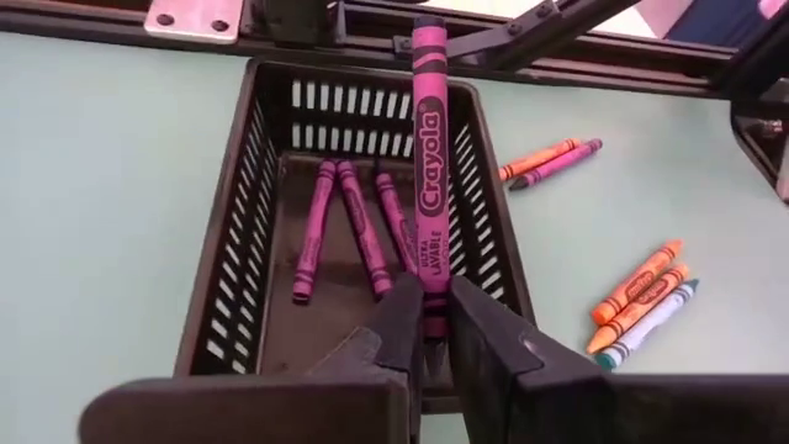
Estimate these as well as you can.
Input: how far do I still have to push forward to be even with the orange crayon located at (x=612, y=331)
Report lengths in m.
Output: Approx. 0.073 meters
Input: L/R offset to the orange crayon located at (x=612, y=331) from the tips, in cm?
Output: Right 9.7 centimeters
